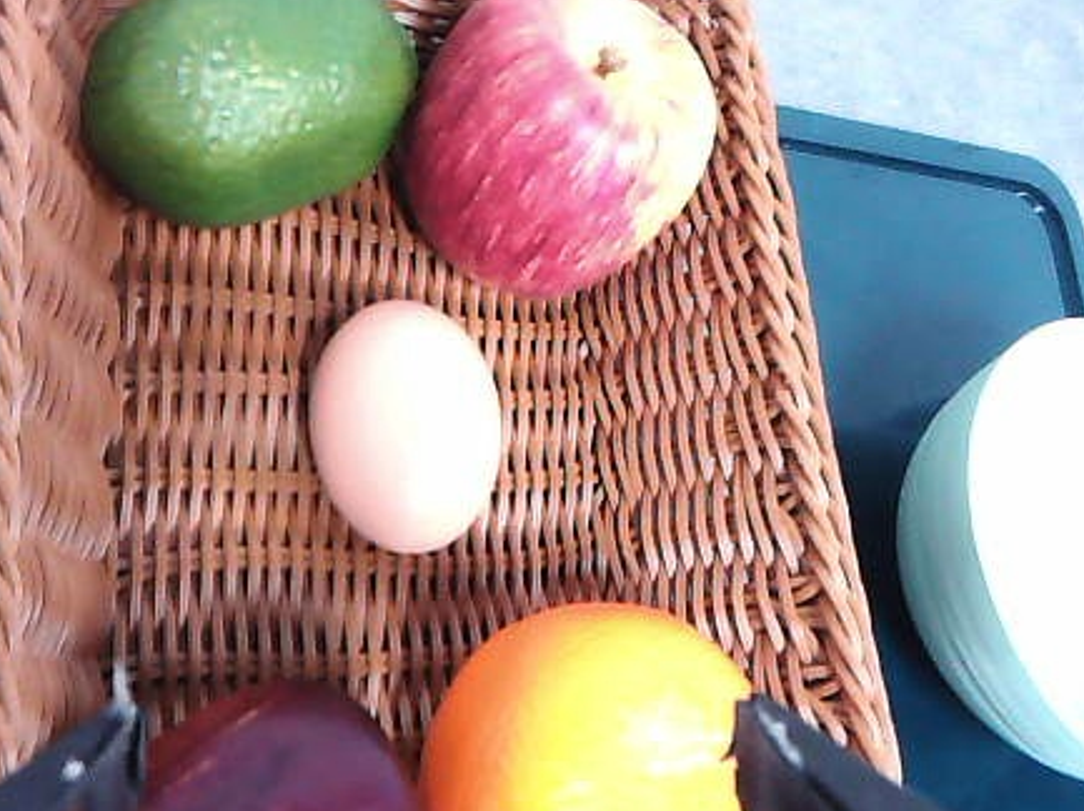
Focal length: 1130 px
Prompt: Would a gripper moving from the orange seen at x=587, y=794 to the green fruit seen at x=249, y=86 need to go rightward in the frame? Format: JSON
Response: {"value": "no"}

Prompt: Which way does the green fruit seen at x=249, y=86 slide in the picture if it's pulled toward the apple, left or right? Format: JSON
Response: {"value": "right"}

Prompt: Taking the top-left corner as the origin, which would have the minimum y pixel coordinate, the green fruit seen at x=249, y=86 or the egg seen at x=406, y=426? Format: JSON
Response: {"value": "the green fruit"}

